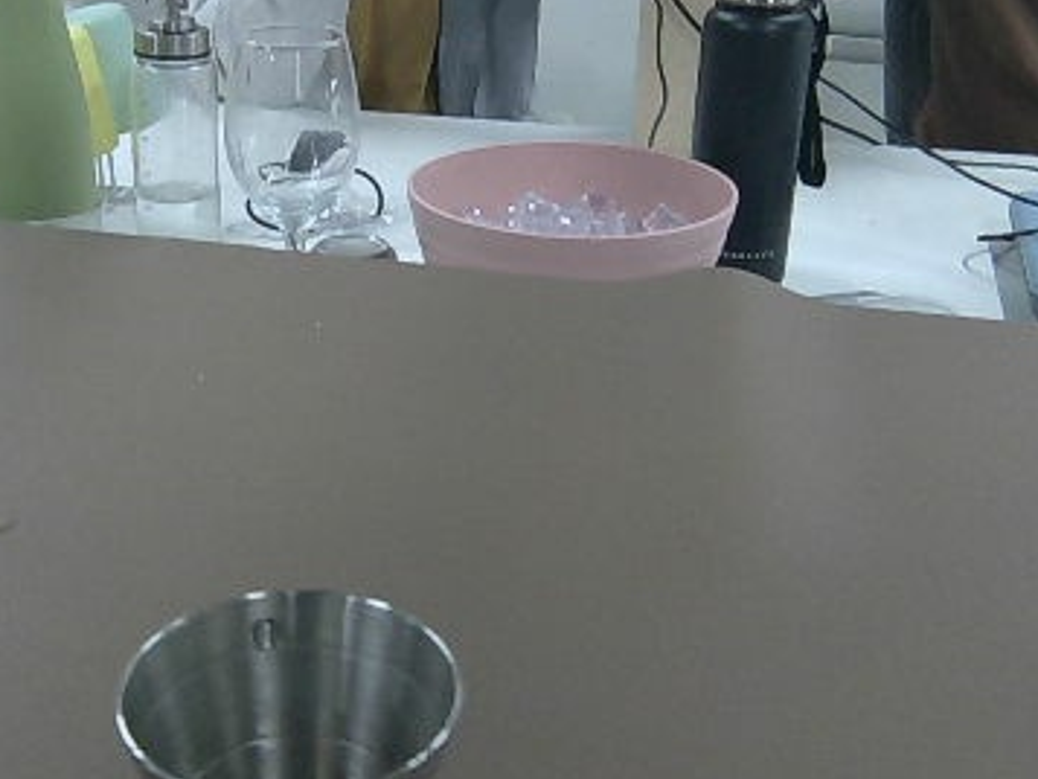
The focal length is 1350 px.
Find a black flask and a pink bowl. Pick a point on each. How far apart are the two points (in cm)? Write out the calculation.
Black flask: at (757, 30), depth ≈ 84.7 cm
Pink bowl: at (492, 175), depth ≈ 88.4 cm
Offset in the image plane ≈ 18.5 cm
Depth offset = 88.4 − 84.7 = 3.7 cm
Distance = √(offset in the image plane² + depth offset²) = √(18.5² + 3.7²) = 18.9 cm
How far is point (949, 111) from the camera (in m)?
1.569
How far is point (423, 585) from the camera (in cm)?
41.2
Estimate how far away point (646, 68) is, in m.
1.169
